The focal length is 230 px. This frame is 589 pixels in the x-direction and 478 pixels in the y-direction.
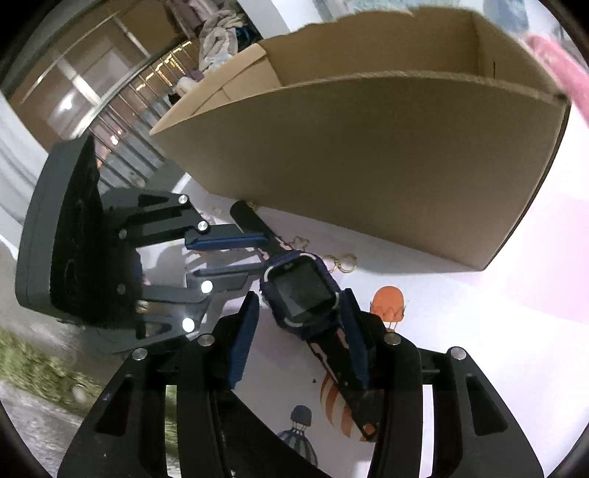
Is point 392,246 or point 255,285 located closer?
point 392,246

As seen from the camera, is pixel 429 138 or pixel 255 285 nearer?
pixel 429 138

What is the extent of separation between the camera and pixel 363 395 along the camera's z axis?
0.362 feet

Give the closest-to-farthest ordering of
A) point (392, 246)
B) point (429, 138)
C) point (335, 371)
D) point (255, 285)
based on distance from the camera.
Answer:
point (429, 138), point (335, 371), point (392, 246), point (255, 285)

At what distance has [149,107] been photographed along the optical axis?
1.600 metres

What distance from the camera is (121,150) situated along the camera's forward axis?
1606mm

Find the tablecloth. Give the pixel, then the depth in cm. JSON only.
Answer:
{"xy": [479, 313], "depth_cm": 10.1}

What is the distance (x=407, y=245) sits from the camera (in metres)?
0.144

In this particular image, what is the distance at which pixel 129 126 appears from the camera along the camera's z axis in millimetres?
1565

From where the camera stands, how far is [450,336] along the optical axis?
10.5 cm

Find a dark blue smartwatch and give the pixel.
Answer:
(299, 289)

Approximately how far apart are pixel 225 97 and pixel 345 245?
241mm

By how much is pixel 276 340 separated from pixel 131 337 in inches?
4.03

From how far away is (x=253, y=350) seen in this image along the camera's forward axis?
0.159 meters

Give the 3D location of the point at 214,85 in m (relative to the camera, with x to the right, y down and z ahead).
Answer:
(-0.108, -0.196, 0.219)

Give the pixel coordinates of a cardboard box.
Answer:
[368, 166]

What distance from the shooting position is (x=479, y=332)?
0.315 feet

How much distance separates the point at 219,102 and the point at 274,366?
0.968 ft

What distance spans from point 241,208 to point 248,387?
166 mm

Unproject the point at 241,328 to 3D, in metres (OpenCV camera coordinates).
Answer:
(-0.026, 0.038, 0.092)
